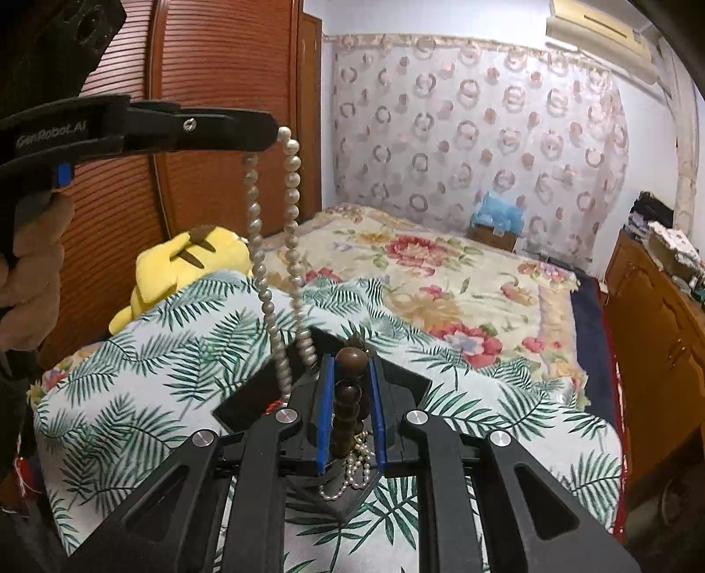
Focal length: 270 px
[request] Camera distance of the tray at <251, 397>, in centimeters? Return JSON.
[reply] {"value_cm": 21.2}
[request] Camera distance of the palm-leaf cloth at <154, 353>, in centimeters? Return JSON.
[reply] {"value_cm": 29.2}
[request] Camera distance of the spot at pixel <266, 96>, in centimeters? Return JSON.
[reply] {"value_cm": 91.2}
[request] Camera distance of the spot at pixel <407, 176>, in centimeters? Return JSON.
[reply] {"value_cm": 192.0}
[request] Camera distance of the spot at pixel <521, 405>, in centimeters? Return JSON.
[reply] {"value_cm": 22.8}
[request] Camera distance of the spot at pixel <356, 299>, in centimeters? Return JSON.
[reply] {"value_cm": 70.6}
